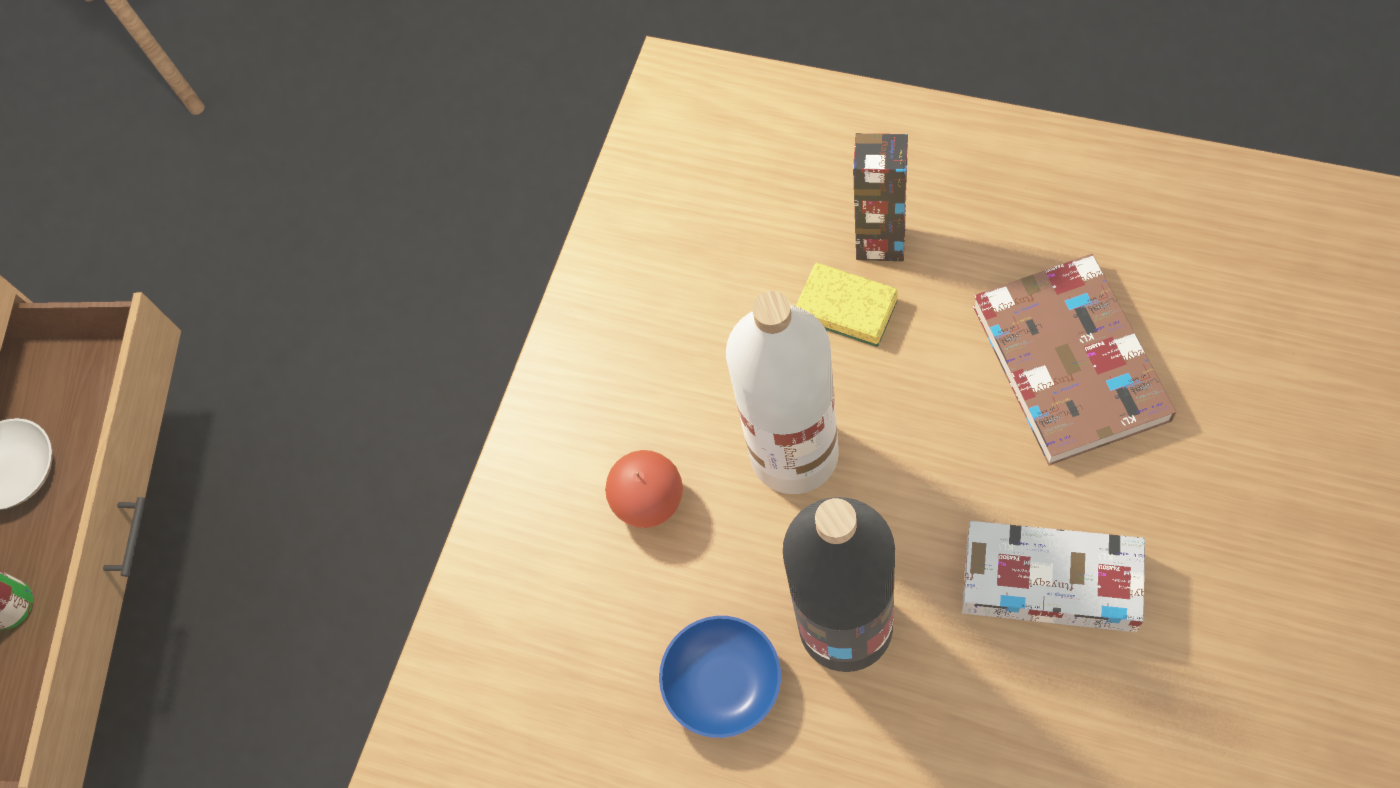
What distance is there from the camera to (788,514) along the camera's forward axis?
1.357 metres

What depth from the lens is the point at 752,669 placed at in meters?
1.296

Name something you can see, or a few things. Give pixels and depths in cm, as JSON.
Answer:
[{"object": "bottle", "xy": [841, 582], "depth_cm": 106.3}, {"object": "book", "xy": [1072, 359], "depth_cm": 136.1}]

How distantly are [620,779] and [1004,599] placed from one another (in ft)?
1.261

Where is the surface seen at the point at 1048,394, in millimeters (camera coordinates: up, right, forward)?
(0, 336, 1349)

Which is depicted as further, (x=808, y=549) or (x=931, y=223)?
(x=931, y=223)

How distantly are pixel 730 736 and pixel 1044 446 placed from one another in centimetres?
40.7

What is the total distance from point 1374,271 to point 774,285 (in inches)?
23.45

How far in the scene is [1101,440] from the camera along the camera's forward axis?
133.7 cm

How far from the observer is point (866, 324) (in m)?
1.401

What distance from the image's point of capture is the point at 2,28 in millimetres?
2667

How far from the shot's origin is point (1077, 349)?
4.478 feet

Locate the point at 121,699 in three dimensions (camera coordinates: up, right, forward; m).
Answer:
(-0.457, -0.866, 2.094)

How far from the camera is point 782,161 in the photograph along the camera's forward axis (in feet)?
4.990

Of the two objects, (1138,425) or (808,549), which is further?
(1138,425)

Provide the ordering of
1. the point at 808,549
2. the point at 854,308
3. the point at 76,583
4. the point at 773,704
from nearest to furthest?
1. the point at 808,549
2. the point at 773,704
3. the point at 854,308
4. the point at 76,583

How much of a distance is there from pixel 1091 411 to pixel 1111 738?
0.305 m

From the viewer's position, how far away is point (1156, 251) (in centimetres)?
142.4
